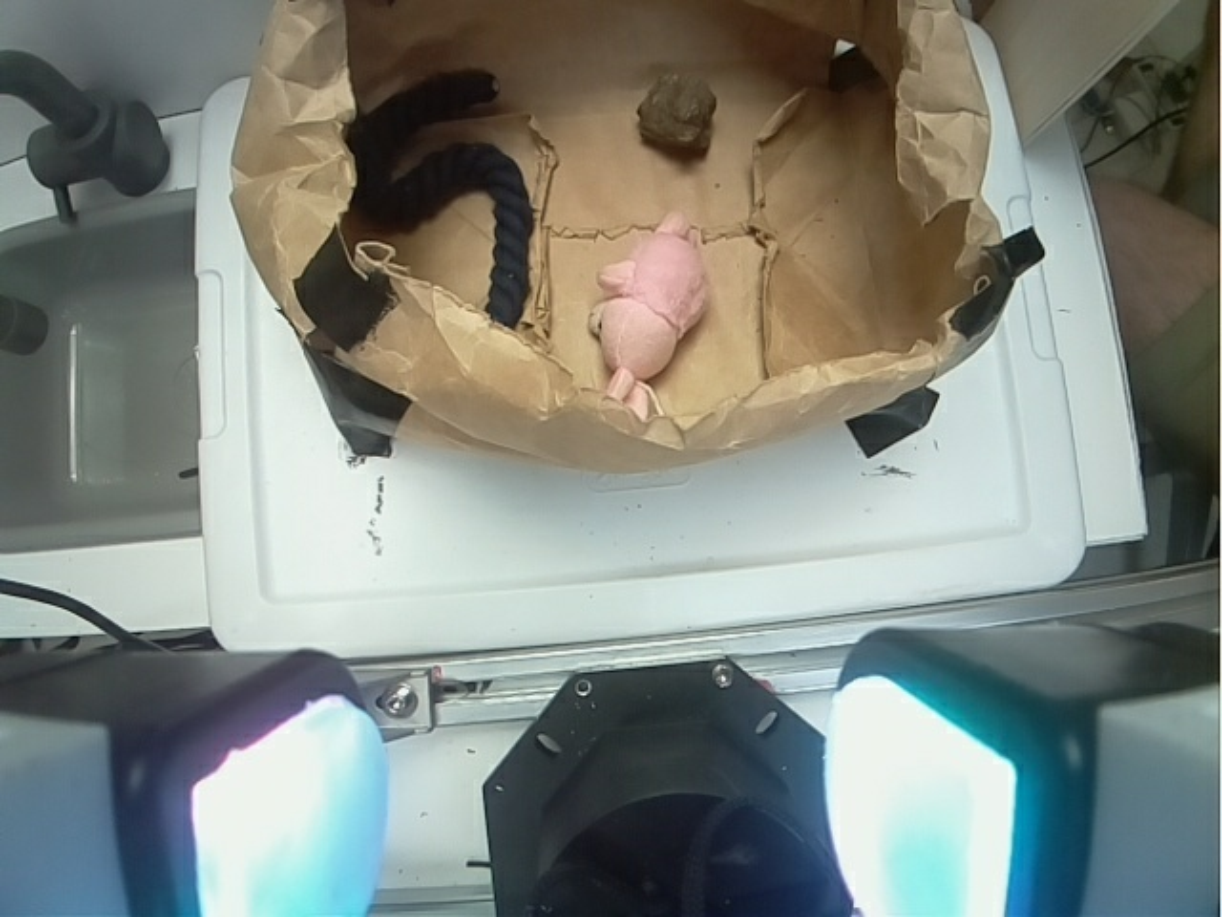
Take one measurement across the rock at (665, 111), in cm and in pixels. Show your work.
Actual span ~ 3.5 cm
Endpoints: (638, 107), (713, 120)
Apparent span = sqrt((713 - 638)**2 + (120 - 107)**2) = 76 px
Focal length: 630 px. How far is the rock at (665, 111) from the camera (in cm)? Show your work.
Depth = focal length * actual span / apparent span = 630 * 3.5 / 76 = 29.0 cm
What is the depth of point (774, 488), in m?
0.29
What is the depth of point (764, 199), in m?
0.29
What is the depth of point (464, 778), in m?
0.29
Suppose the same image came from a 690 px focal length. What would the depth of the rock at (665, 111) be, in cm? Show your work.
Depth = focal length * actual span / apparent span = 690 * 3.5 / 76 = 31.8 cm
